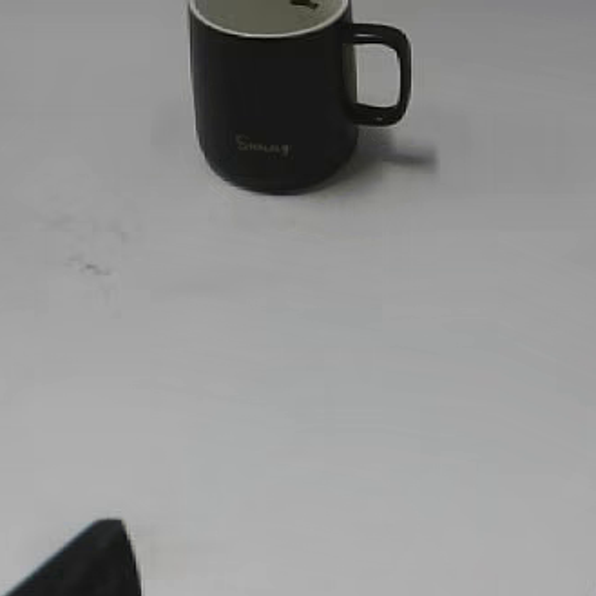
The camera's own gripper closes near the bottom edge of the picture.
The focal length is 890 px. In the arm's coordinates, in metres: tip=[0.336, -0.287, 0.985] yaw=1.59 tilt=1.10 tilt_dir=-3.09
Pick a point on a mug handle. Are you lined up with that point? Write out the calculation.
Mug handle: at (365, 35)
Where the gripper would land if lowered straight down: below the image
Gap right in the image ≈ -0.006 m
Gap up in the image ≈ 0.365 m
Image right, in the arm's axes = (cos(yaw), sin(yaw)) = (cos(1.59), sin(1.59)) = (-0.019, 1.000)
Image up, in the arm's axes = (-sin(yaw), cos(yaw)) = (-1.000, -0.019)
Move = gap right × image right + gap up × image up = -0.006 × (-0.019, 1.000) + 0.365 × (-1.000, -0.019) = (-0.365, -0.013) m
New position = tip + move = (0.336, -0.287) + (-0.365, -0.013) = (-0.029, -0.300) m
Length of the move = √((-0.365)² + (-0.013)²) = 0.365 m
Lined up (within 0.02 m)? 0.365 ≥ 0.02, so no
